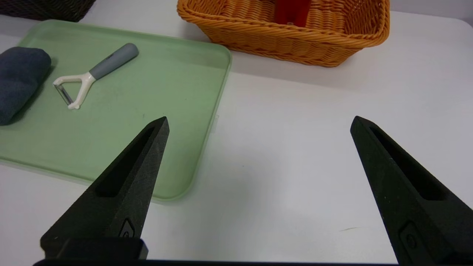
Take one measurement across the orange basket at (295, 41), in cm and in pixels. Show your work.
Real size ≈ 26.2 cm
Opposite edges: (204, 33), (389, 33)
Apparent size = 389 − 204 = 185 px
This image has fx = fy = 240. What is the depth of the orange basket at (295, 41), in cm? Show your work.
Depth = focal length × real size / apparent size = 240 × 26.2 / 185 = 34.0 cm
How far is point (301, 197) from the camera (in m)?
0.303
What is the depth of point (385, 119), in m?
0.351
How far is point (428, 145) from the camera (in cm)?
33.1
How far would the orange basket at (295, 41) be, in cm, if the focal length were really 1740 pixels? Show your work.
Depth = focal length × real size / apparent size = 1740 × 26.2 / 185 = 246.4 cm
